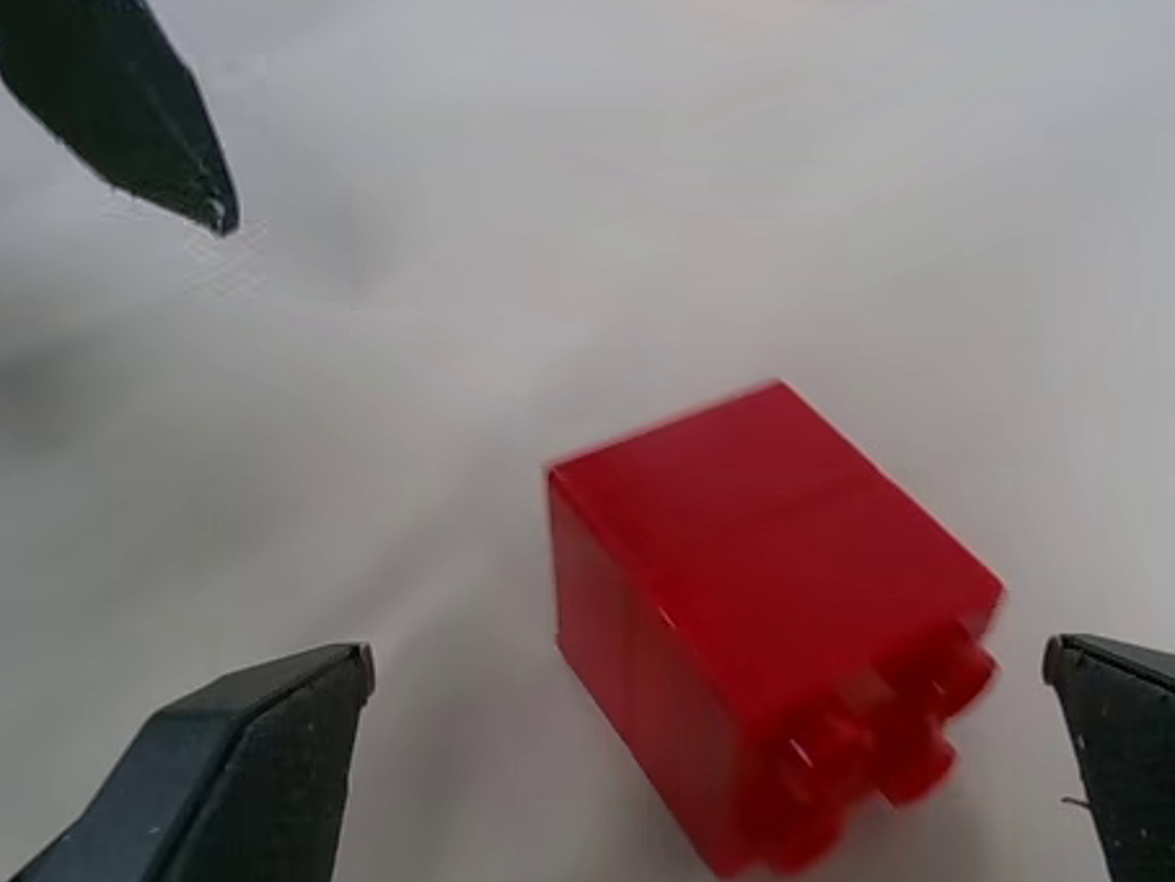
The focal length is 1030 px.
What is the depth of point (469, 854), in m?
0.12
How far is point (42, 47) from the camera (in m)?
0.14
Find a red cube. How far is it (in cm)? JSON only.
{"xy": [775, 624], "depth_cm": 10.2}
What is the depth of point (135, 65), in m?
0.14
